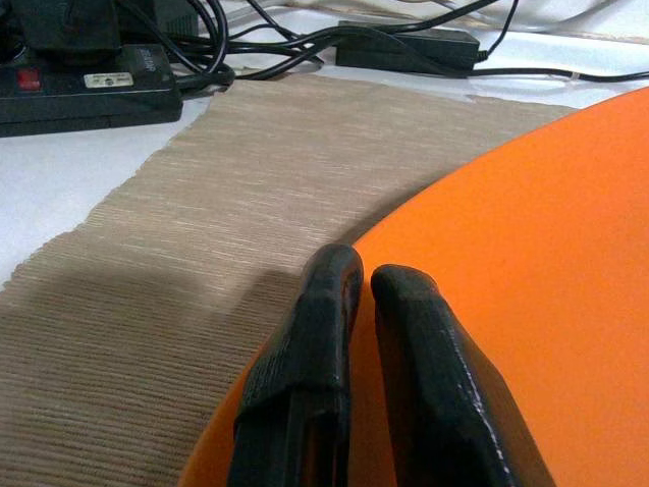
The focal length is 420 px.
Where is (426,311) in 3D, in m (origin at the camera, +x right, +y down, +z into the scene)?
(0.018, 0.012, 0.074)

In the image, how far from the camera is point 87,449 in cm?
9.8

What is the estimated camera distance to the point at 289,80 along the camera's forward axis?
0.315m

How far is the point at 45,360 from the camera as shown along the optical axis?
115mm

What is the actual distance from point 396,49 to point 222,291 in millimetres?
313

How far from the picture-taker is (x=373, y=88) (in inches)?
12.54

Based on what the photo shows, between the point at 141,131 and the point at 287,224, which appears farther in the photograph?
the point at 141,131

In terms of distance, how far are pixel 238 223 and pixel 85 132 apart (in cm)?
13.0

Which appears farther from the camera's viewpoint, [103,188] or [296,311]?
[103,188]

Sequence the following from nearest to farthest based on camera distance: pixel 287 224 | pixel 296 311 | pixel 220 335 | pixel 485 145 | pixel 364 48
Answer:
pixel 296 311
pixel 220 335
pixel 287 224
pixel 485 145
pixel 364 48

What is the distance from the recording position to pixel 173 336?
0.125 m

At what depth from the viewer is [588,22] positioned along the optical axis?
40.4cm

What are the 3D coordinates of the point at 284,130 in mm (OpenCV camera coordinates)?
(-24, -68, 250)

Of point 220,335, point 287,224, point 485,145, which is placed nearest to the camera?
point 220,335

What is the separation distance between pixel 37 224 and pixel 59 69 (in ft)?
0.383

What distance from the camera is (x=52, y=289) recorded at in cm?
13.7

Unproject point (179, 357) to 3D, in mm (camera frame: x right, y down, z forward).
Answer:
(-42, 33, 119)

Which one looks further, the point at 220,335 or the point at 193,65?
the point at 193,65

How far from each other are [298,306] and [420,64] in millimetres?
362

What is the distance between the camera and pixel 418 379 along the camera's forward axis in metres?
0.062

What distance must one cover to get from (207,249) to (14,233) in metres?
0.076

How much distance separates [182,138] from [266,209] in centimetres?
9.0

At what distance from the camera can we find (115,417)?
0.341 ft
